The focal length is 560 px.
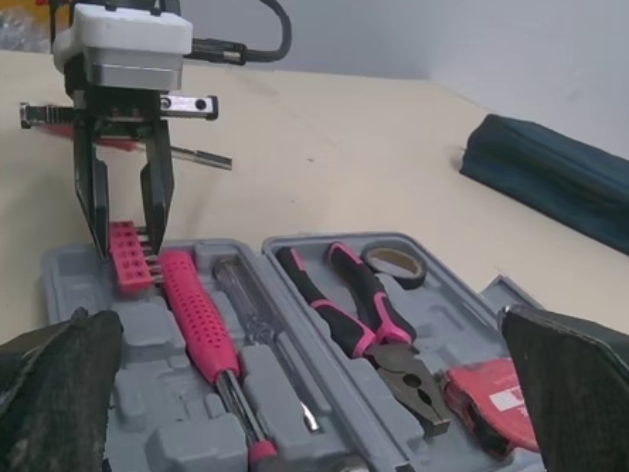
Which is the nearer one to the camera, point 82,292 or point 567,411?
point 567,411

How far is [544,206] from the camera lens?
1.934 ft

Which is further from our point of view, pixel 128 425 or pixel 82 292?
pixel 82 292

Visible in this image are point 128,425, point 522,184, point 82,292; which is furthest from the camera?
point 522,184

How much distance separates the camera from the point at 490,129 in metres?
0.626

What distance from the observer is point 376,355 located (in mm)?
290

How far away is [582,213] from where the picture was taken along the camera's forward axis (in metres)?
0.573

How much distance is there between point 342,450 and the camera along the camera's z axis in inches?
9.15

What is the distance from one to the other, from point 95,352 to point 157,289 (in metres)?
0.221

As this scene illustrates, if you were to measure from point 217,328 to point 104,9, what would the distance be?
15.9 centimetres

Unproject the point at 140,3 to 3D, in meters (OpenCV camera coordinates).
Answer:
(-0.085, -0.113, 0.273)

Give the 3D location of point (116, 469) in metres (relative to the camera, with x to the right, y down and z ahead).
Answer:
(-0.074, 0.087, 0.200)

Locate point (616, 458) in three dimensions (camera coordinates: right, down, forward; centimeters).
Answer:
(3.7, 2.7, 6.9)

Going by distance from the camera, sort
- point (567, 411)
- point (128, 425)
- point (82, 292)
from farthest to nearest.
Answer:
1. point (82, 292)
2. point (128, 425)
3. point (567, 411)

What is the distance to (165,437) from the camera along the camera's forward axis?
8.44 inches

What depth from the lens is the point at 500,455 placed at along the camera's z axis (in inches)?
10.17

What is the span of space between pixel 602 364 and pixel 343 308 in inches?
10.29

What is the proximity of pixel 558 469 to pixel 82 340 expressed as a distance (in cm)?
7.2

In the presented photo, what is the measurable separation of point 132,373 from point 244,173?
280 millimetres

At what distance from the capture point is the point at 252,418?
23.4cm

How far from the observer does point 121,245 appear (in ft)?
1.005

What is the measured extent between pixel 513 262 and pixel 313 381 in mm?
271

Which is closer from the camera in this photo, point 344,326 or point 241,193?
point 344,326
